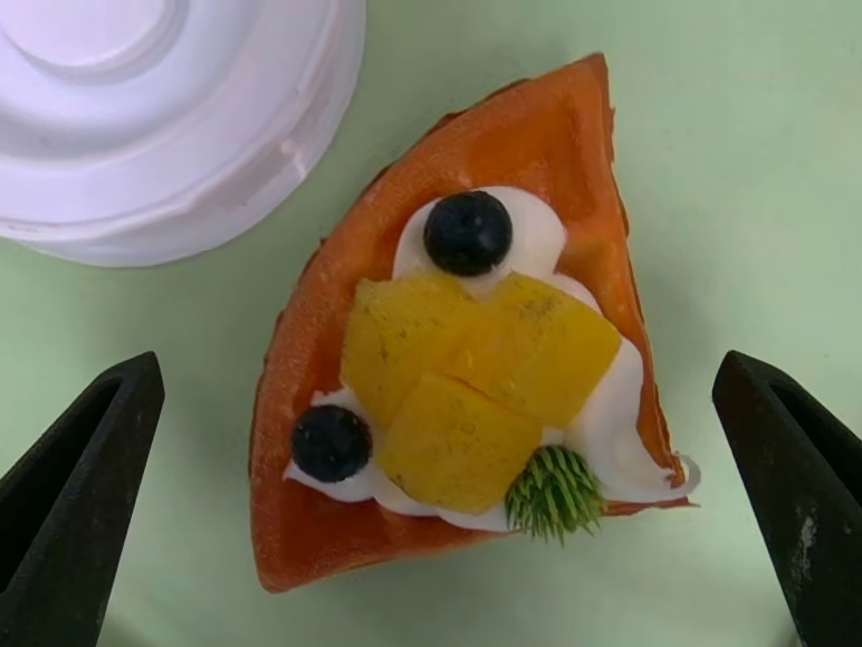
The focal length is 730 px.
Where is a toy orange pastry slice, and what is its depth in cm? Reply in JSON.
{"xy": [459, 420], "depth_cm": 10.1}
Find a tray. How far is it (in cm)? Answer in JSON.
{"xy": [845, 132], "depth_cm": 15.4}
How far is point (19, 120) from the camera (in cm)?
13.1
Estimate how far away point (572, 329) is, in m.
0.10
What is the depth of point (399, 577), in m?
0.16
